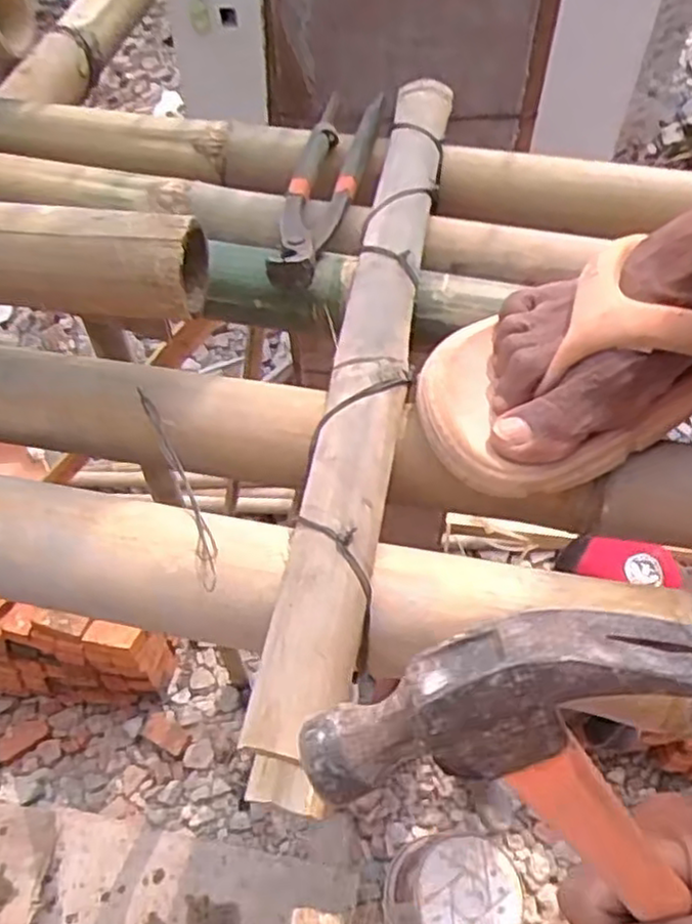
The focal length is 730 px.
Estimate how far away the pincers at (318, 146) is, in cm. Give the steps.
Opposite edges: (380, 94), (297, 290)
Real size ≈ 14.5 cm
Apparent size = √((380 − 297)² + (290 − 94)²) = 213 px
Distance = focal length × real size / apparent size = 730 × 14.5 / 213 = 49.7 cm
